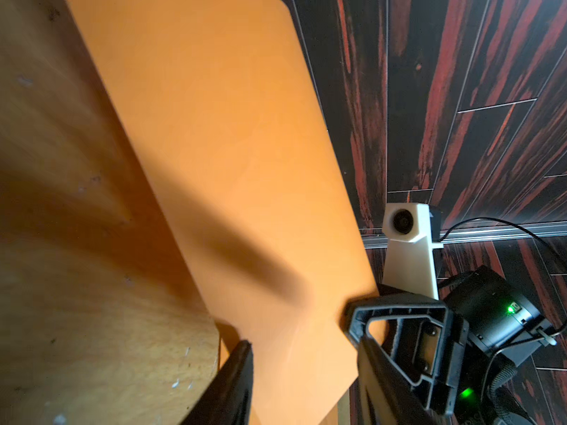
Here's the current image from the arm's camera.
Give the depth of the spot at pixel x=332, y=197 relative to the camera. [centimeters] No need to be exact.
Close to 12 centimeters.
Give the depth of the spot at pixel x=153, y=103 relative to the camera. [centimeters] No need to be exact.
Close to 8 centimeters.
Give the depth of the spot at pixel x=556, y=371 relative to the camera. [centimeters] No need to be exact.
Close to 55 centimeters.
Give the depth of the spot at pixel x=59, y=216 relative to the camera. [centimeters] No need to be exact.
Close to 9 centimeters.
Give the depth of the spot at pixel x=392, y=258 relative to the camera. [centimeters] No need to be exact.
Close to 20 centimeters.
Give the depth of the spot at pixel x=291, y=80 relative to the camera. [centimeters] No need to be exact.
Close to 11 centimeters.
